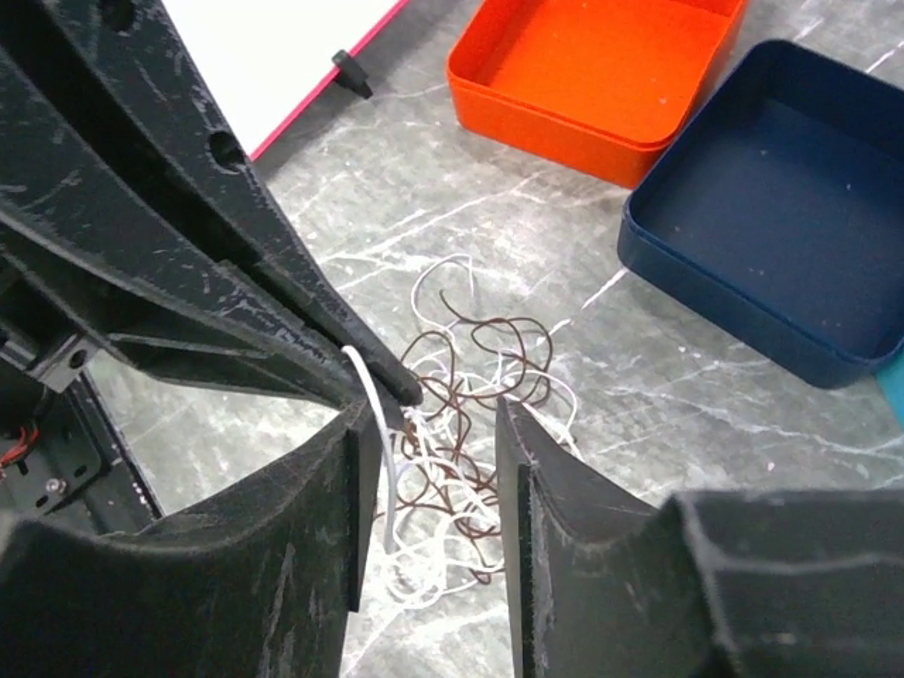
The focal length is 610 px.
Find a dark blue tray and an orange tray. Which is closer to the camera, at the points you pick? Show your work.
Dark blue tray: at (822, 189), depth ≈ 44.4 cm
Orange tray: at (581, 76), depth ≈ 50.9 cm
Comparison: 44.4 < 50.9
Closer to the camera: dark blue tray
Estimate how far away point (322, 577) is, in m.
0.084
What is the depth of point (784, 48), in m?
0.429
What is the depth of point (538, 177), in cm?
48.8
